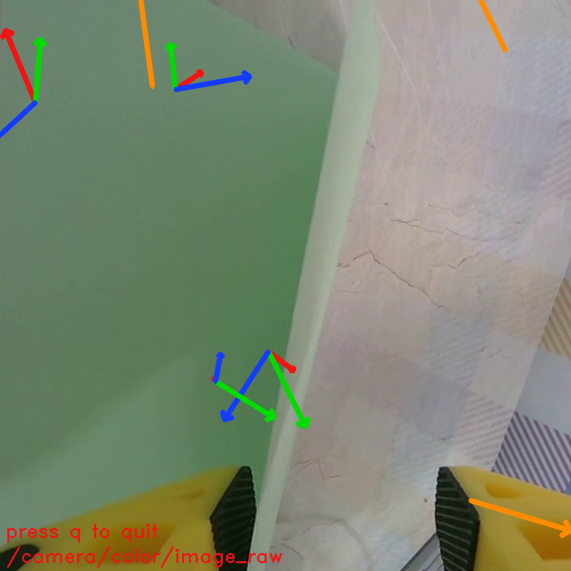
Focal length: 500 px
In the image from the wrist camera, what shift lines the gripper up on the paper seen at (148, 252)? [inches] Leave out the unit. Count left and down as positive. [1.6, -1.5]
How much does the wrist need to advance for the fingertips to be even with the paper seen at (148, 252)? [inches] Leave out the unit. 1.1
